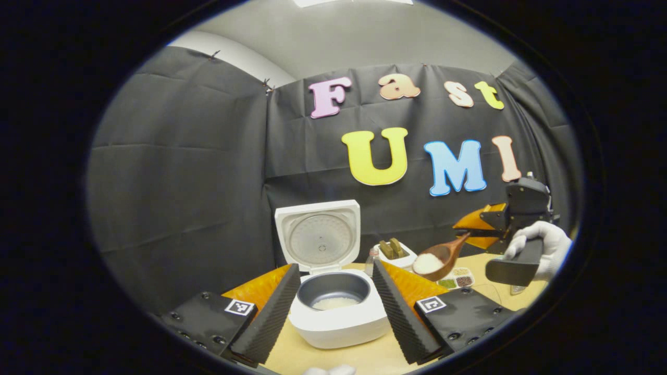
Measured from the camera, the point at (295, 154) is thirty-nine inches away.
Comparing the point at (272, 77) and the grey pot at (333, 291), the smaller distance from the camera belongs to the grey pot at (333, 291).
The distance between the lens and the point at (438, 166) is twenty-nine inches.
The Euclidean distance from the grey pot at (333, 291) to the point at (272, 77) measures one hundred eleven inches.
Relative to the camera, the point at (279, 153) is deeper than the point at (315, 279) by twenty-one inches.
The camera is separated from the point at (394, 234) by thirty-two inches.
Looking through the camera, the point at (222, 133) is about twenty-eight inches away.
